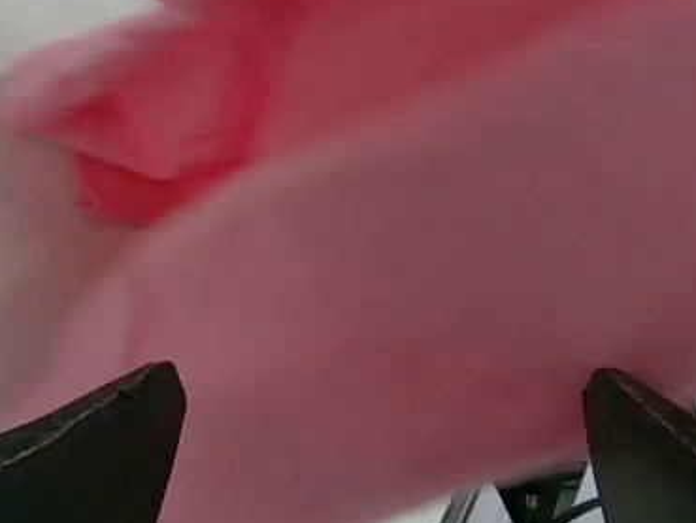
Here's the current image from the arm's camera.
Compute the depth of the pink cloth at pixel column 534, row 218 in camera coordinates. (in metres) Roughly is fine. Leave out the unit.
0.16

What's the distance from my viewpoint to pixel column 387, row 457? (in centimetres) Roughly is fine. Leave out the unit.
16

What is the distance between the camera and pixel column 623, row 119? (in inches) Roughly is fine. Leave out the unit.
6

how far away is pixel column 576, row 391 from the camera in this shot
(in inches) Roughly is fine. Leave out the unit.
6

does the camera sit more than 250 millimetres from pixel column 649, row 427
No

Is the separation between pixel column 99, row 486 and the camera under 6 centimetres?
No

